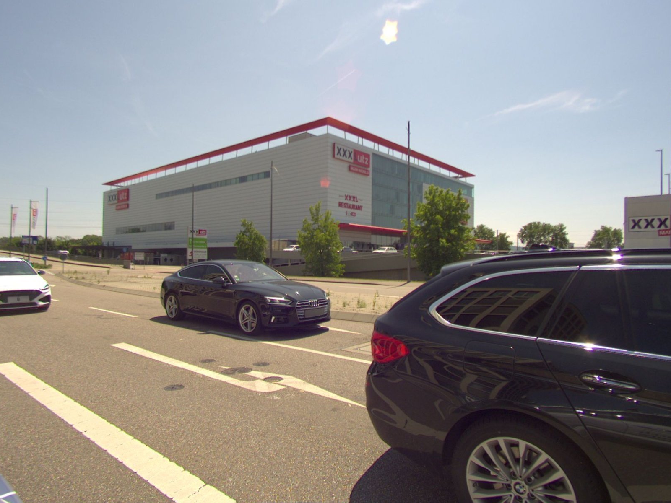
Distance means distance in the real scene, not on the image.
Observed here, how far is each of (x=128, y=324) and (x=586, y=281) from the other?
358 inches

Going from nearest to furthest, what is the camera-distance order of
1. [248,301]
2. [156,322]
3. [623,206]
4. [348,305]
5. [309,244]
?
[248,301] → [156,322] → [348,305] → [623,206] → [309,244]

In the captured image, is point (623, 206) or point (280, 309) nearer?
point (280, 309)

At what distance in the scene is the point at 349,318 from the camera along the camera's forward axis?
955 cm

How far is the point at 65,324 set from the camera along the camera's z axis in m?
8.75

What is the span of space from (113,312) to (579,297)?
1151 centimetres

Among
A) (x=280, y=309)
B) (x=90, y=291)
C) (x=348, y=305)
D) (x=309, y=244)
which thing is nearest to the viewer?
(x=280, y=309)

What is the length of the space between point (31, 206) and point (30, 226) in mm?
3501

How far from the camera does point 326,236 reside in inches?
1651

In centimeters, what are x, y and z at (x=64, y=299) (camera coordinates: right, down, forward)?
(-987, 170, 1459)

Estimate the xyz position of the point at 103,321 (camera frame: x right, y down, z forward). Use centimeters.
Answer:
(-539, 158, 938)

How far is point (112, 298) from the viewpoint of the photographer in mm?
15270

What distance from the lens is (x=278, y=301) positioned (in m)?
7.49

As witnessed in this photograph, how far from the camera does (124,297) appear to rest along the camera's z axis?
15456 millimetres

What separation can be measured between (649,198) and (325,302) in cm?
3229

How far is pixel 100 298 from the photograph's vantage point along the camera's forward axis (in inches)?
592

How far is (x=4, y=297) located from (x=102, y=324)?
3.78 metres

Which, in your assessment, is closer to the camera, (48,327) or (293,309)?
(293,309)

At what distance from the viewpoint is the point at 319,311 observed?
7793mm

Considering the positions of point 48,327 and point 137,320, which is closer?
point 48,327

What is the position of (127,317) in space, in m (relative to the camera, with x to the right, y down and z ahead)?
(-5.09, 1.59, 9.92)

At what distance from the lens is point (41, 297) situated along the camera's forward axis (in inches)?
440

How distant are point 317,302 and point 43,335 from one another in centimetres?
516
